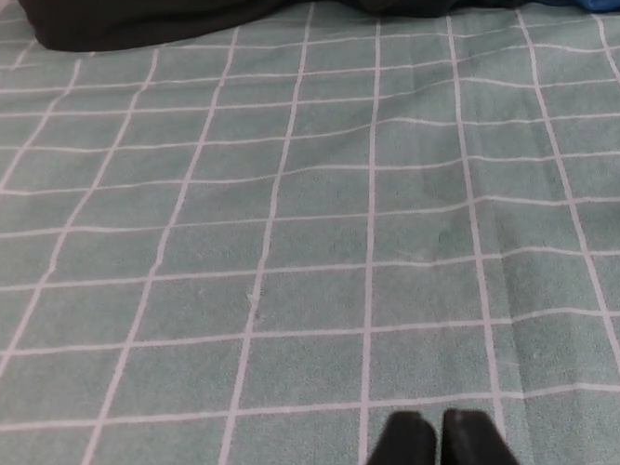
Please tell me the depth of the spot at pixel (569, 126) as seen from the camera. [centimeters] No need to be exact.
The spot at pixel (569, 126) has a depth from the camera of 44cm.
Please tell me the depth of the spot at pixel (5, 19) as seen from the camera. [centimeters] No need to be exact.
The spot at pixel (5, 19) has a depth from the camera of 67cm.
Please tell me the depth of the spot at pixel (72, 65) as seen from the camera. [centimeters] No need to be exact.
The spot at pixel (72, 65) has a depth from the camera of 57cm.
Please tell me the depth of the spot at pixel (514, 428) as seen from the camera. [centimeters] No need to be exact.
The spot at pixel (514, 428) has a depth from the camera of 28cm.
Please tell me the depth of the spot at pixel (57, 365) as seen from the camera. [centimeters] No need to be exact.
The spot at pixel (57, 365) has a depth from the camera of 34cm.
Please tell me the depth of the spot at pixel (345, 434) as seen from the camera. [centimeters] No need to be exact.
The spot at pixel (345, 434) has a depth from the camera of 29cm.
